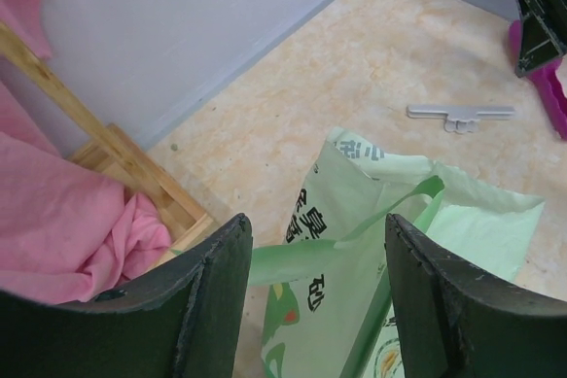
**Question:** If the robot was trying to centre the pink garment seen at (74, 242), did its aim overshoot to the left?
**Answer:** no

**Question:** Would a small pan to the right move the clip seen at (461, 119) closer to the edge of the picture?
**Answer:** no

